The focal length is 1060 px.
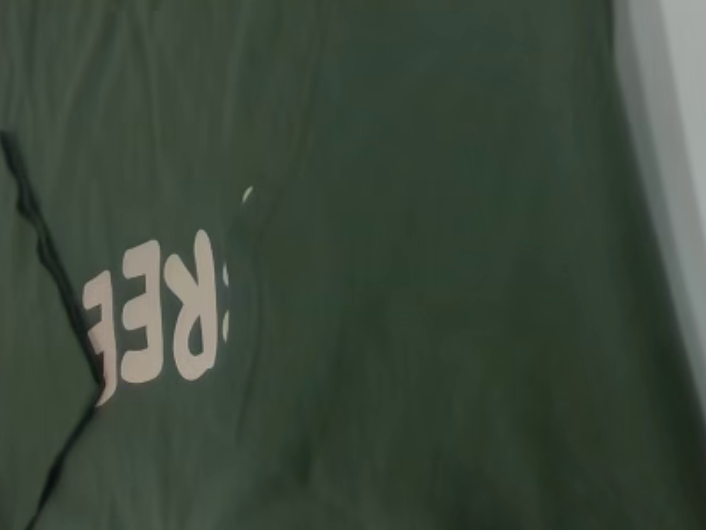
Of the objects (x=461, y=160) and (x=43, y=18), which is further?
(x=43, y=18)

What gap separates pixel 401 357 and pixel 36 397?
0.27 m

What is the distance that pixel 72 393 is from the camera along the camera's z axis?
46.9cm

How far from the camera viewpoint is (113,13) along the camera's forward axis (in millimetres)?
459

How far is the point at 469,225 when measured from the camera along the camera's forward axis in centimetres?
27.2

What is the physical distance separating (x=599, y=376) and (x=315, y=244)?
0.369 ft

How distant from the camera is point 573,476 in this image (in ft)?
0.79

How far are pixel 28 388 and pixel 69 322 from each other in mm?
56

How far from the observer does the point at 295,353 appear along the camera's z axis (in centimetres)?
32.8

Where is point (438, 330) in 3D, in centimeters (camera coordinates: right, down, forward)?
(2.2, 1.7, 27.7)

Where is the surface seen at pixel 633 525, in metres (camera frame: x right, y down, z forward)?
(0.061, 0.057, 0.230)

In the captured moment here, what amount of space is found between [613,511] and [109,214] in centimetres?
28.0

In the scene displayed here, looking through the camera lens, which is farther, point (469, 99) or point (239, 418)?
point (239, 418)

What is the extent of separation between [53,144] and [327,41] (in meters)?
0.23

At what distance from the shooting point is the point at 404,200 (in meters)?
0.29

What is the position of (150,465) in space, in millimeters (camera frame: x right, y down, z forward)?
(-78, 78, 407)

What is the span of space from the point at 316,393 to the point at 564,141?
0.368 feet

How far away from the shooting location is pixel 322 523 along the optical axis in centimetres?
30.9

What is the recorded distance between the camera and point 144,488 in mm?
408

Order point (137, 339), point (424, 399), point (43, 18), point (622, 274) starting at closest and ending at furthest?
point (622, 274)
point (424, 399)
point (137, 339)
point (43, 18)

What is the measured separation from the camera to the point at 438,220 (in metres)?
0.28

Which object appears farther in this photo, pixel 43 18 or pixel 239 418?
pixel 43 18

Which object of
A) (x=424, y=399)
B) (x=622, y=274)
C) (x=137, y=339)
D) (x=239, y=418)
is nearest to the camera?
(x=622, y=274)
